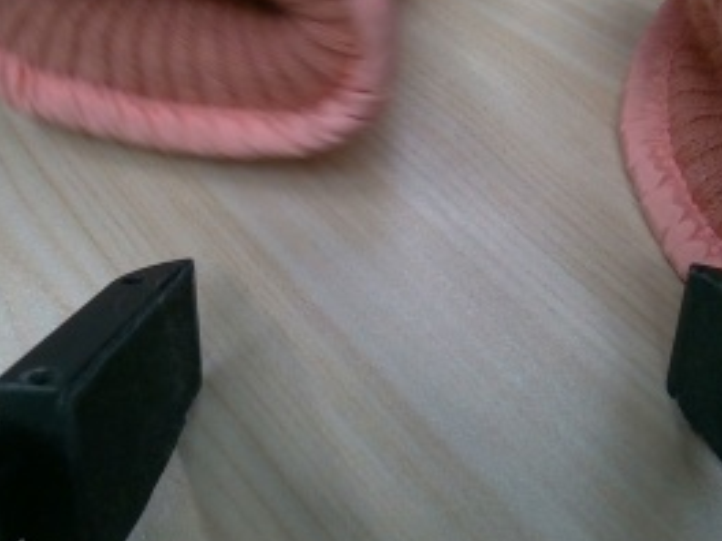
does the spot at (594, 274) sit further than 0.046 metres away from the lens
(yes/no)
Yes.
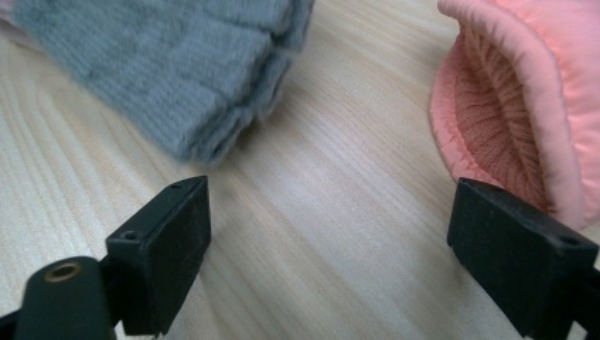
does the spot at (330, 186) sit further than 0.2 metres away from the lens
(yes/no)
No.
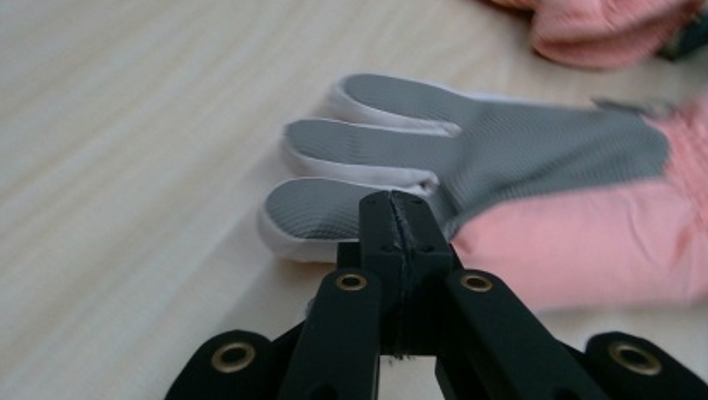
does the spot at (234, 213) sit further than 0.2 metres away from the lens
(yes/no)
No.
